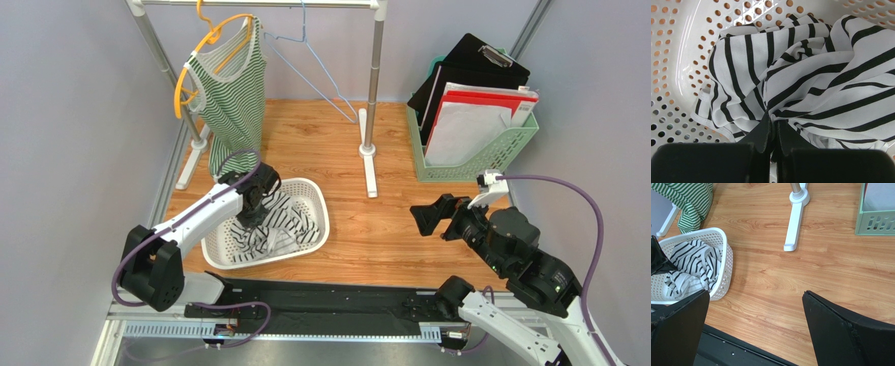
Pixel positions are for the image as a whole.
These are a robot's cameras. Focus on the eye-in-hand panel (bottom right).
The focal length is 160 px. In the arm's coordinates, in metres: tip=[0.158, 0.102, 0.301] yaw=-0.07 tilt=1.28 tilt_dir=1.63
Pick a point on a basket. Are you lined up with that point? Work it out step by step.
Basket: pixel (726, 259)
Where the gripper would land if it went straight down: (802, 321)
Gap right in the picture ≈ -0.194 m
Gap up in the picture ≈ 0.182 m
Picture right, in the arm's axes = (cos(yaw), sin(yaw)) = (cos(-0.07), sin(-0.07)) = (0.998, -0.070)
Picture up, in the arm's axes = (-sin(yaw), cos(yaw)) = (0.070, 0.998)
Move = gap right × picture right + gap up × picture up = -0.194 × (0.998, -0.070) + 0.182 × (0.070, 0.998) = (-0.181, 0.195) m
New position = tip + move = (0.158, 0.102) + (-0.181, 0.195) = (-0.023, 0.297) m
Length of the move = √((-0.181)² + 0.195²) = 0.266 m
Lined up (within 0.02 m)? 0.266 ≥ 0.02, so no
